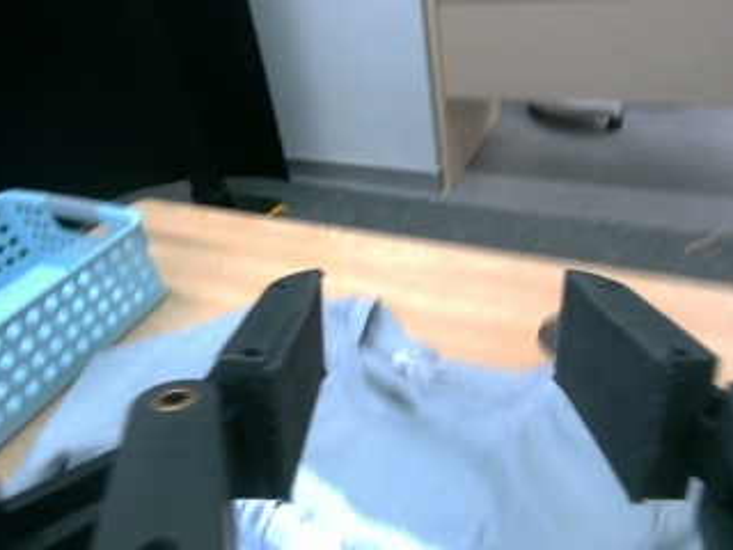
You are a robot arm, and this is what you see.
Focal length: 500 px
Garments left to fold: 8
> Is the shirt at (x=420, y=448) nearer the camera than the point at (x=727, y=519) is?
no
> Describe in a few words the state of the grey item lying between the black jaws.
Laid out and wrinkled
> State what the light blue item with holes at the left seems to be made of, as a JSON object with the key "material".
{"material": "plastic"}
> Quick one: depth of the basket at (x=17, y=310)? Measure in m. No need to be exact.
0.4 m
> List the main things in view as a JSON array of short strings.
["blue basket", "grey garment", "wooden table", "black gripper jaws", "floor"]
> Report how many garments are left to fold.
8 garments
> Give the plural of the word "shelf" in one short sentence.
The plural of "shelf" is "shelves".
